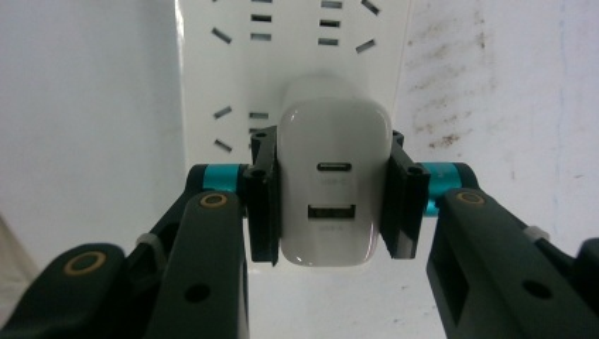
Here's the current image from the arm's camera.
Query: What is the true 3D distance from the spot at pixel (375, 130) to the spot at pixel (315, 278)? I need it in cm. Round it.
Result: Approximately 13 cm.
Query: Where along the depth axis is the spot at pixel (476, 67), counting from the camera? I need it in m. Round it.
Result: Approximately 0.15 m.
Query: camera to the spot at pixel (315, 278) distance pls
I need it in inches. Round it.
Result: Approximately 7 in.
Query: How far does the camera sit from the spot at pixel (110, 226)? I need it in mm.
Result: Approximately 169 mm.
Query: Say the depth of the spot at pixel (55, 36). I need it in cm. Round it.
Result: Approximately 14 cm.
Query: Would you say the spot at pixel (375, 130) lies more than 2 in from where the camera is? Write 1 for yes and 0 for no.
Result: 1
